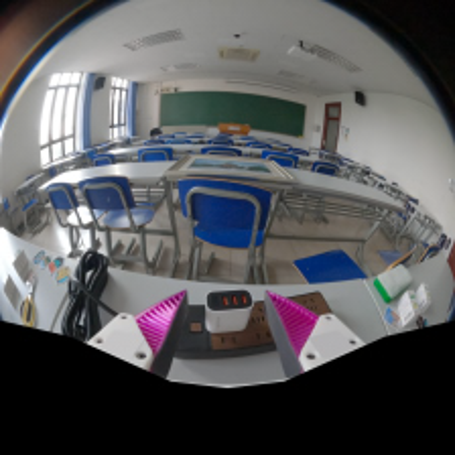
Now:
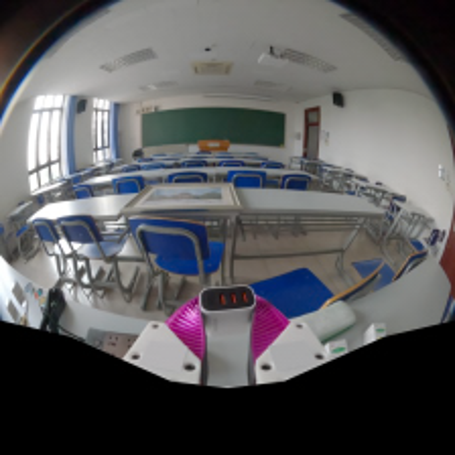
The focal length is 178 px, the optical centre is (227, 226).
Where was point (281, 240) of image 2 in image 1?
[305, 226]
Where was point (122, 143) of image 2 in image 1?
[139, 121]
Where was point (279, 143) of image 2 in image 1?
[297, 133]
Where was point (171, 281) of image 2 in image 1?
[201, 257]
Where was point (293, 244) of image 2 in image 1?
[316, 231]
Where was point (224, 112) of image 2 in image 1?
[245, 98]
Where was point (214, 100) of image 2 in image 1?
[236, 85]
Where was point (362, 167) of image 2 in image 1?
[379, 166]
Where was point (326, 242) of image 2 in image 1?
[345, 232]
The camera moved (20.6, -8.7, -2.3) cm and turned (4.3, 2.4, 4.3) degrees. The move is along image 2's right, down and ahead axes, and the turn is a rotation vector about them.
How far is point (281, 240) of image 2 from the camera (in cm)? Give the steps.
Match in image 1: (305, 226)
Lens distortion: too large to triangulate
Depth by eye ≈ 206.2 cm
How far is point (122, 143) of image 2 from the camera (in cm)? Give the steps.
Match in image 1: (139, 121)
Lens distortion: too large to triangulate
Depth by eye ≈ 547.2 cm
